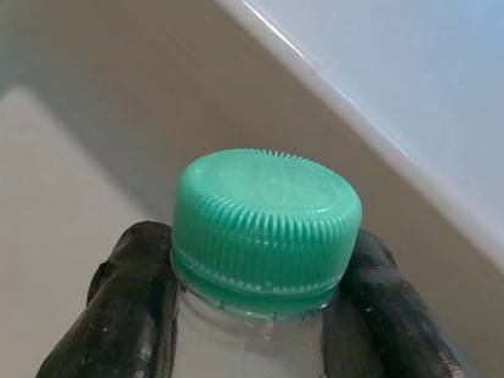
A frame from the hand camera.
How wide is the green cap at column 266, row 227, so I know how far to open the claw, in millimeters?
29 mm

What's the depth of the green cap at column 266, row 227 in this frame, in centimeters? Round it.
7 cm

